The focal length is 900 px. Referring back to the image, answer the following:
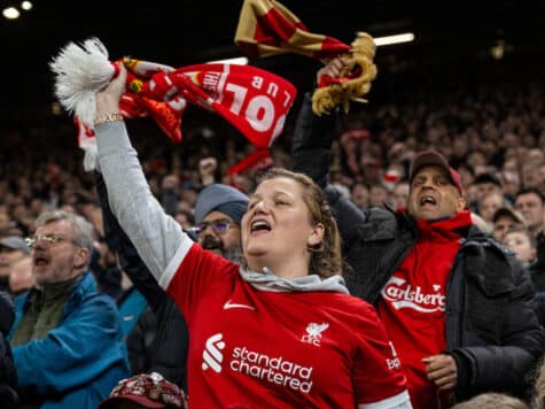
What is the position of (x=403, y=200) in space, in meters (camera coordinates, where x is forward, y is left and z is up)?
(6.40, -0.92, 0.03)

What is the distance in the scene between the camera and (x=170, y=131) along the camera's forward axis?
2.80m

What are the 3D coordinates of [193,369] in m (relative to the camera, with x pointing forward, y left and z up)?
(2.07, 0.18, -0.38)

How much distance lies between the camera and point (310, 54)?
303 cm

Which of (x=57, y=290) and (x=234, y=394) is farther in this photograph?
(x=57, y=290)

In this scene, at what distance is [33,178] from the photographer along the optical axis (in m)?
13.3

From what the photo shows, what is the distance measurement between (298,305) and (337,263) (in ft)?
0.93

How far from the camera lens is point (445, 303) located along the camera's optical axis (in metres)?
2.82

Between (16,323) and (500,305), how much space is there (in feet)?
6.07

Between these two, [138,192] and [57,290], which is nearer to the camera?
[138,192]

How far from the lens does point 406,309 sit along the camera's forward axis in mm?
2864

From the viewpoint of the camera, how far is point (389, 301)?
2884 millimetres

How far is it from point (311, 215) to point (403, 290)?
726 millimetres

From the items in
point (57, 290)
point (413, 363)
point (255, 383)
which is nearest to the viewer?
point (255, 383)

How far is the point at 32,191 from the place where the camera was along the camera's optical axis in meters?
12.1

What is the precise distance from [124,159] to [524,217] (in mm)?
3578

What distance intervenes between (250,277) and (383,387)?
1.30 feet

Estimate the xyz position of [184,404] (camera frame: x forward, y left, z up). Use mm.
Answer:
(2606, 255, -577)

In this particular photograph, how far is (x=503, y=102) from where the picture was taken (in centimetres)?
1264

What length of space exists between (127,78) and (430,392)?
1.30 metres

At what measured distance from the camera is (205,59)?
15286mm

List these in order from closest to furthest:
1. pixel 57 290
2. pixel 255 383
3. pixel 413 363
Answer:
pixel 255 383, pixel 413 363, pixel 57 290

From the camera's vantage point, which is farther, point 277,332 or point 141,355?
point 141,355
